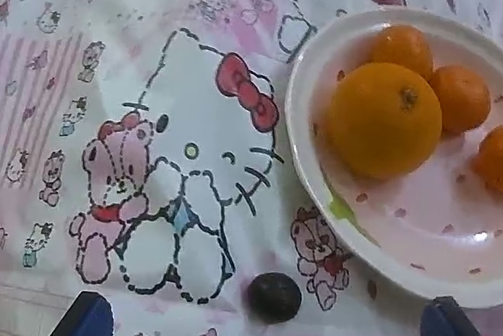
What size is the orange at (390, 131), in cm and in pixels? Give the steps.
Actual size ≈ 6.0 cm
Edge pixels: (352, 71), (414, 169)
Apparent size = sqrt((414 - 352)^2 + (169 - 71)^2) = 116 px
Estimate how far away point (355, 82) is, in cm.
22.1
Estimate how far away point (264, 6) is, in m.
0.27
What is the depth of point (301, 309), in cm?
20.5
